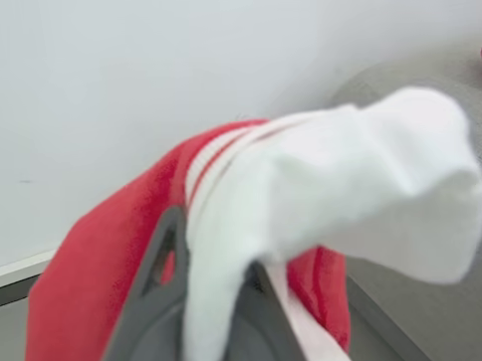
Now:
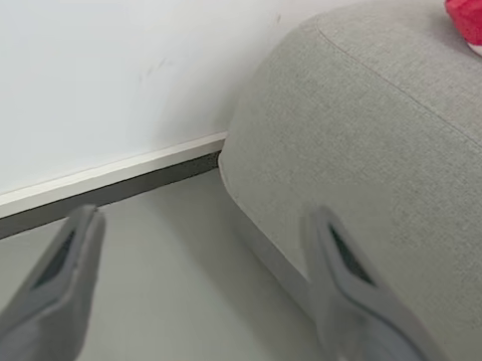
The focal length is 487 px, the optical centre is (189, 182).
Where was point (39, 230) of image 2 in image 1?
hidden
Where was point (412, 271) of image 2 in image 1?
[455, 282]
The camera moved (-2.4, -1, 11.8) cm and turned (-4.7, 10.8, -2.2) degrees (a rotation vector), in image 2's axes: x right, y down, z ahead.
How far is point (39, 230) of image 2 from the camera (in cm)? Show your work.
In image 1: hidden, so can't triangulate
Depth ≈ 64.4 cm
